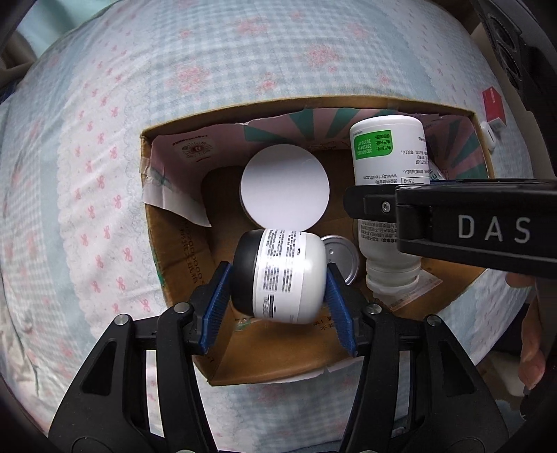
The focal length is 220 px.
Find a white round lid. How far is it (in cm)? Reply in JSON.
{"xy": [285, 184], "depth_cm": 15.9}
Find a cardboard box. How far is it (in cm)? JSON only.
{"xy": [250, 351], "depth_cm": 14.0}
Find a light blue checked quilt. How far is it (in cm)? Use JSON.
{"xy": [146, 63], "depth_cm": 20.0}
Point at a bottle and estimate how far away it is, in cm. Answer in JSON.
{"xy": [389, 151], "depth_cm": 9.7}
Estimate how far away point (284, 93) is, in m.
0.217
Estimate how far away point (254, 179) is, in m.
0.155
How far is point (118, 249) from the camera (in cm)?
19.0
